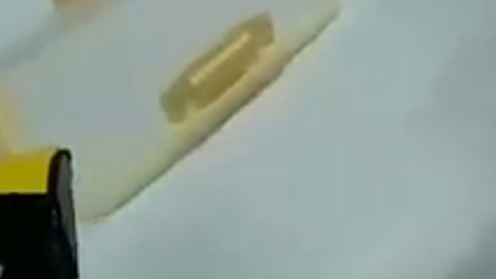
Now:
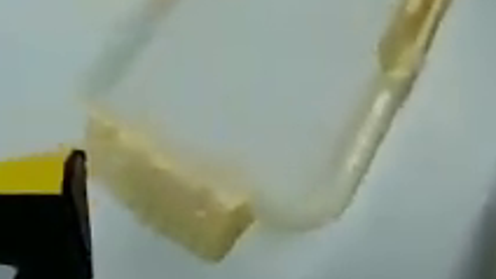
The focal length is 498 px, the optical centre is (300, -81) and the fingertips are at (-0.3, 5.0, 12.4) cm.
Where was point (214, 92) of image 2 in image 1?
[66, 102]
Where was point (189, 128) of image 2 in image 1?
[39, 122]
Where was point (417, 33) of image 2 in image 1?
[210, 100]
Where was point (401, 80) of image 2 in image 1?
[191, 132]
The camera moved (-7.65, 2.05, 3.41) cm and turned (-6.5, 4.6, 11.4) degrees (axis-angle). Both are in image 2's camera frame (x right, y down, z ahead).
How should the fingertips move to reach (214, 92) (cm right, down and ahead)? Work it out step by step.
Same point in image 1: (66, 102)
Lens distortion: too large to triangulate
Estimated depth ≈ 17.0 cm
Right of the camera ≈ -3.1 cm
Down from the camera ≈ 6.2 cm
Offset = (right, down, depth) - fingertips = (-3.1, 6.2, 17.0) - (-0.3, 5.0, 12.4) = (-2.8, 1.2, 4.6) cm
If I closed now, would that point be between the fingertips? no
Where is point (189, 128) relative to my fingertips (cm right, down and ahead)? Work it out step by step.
Same point in image 1: (39, 122)
Lens distortion: too large to triangulate
Estimated depth ≈ 16.0 cm
Right of the camera ≈ -3.9 cm
Down from the camera ≈ 7.3 cm
Offset = (right, down, depth) - fingertips = (-3.9, 7.3, 16.0) - (-0.3, 5.0, 12.4) = (-3.6, 2.3, 3.6) cm
If I closed now, would that point be between the fingertips? no
